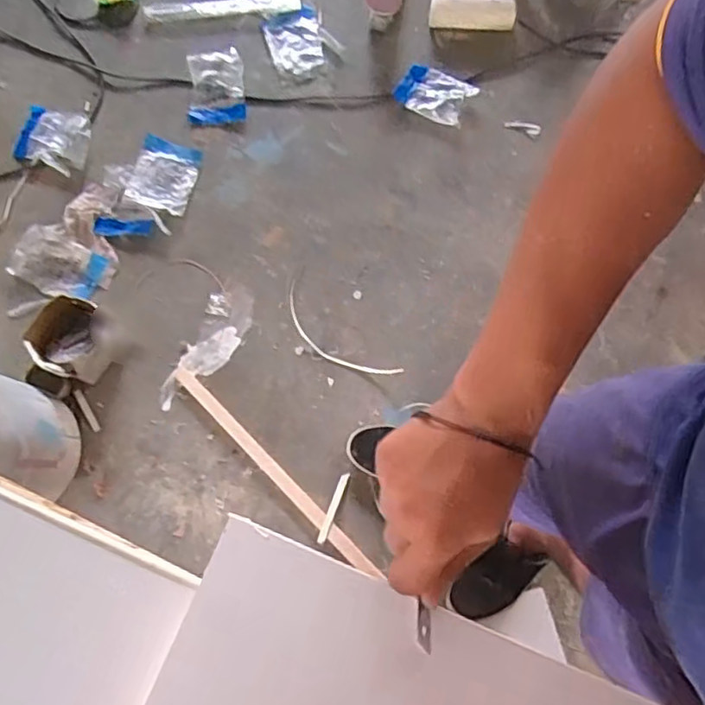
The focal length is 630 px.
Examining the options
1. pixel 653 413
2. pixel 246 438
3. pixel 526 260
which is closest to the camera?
pixel 526 260

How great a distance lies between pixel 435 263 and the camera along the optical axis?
1.403 m

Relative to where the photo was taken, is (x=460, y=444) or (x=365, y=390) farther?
(x=365, y=390)

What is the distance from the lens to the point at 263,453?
129.0 cm

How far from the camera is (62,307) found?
127.3 centimetres

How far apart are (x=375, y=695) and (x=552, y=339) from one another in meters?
0.239

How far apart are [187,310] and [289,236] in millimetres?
281

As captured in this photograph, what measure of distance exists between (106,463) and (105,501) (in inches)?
3.05

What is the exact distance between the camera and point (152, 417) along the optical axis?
1306mm

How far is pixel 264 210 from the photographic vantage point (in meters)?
1.421

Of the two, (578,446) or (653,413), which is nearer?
(653,413)

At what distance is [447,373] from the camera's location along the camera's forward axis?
1.320 meters

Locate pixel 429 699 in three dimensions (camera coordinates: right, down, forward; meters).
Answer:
(0.047, 0.211, 0.387)

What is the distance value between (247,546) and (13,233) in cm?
130.8

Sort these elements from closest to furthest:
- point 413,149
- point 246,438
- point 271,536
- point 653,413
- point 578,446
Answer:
1. point 271,536
2. point 653,413
3. point 578,446
4. point 246,438
5. point 413,149

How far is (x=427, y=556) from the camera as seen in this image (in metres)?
0.364

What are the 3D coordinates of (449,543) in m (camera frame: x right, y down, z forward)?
(0.056, 0.109, 0.365)

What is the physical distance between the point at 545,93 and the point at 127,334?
3.715 ft

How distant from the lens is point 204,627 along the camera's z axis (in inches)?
16.13

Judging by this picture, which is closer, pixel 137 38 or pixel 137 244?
pixel 137 244

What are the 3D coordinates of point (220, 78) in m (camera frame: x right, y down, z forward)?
(-0.316, -0.658, 1.500)

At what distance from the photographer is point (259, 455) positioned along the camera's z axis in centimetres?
128.8

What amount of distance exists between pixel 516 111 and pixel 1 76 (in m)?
1.262
